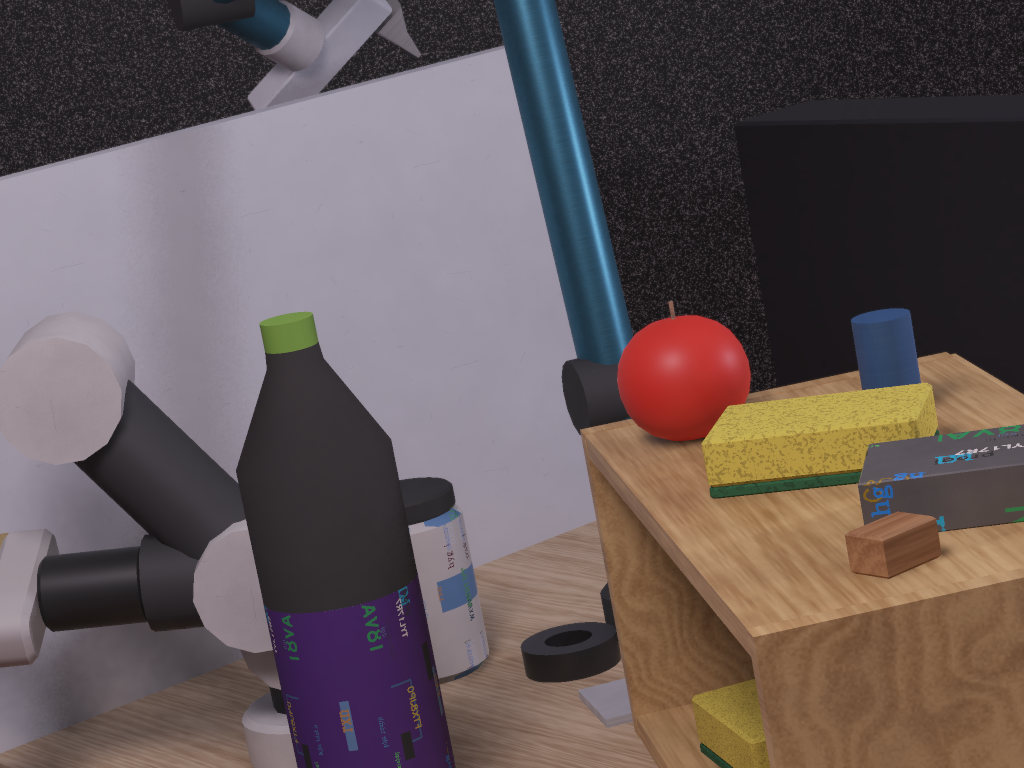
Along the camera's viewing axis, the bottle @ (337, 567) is 5.2 feet out.
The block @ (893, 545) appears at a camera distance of 4.4 feet.
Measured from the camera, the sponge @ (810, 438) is 5.0 feet away.
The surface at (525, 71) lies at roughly 6.3 feet from the camera.
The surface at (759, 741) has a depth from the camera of 5.2 feet.
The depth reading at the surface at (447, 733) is 5.4 feet.
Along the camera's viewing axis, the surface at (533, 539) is 7.4 feet out.
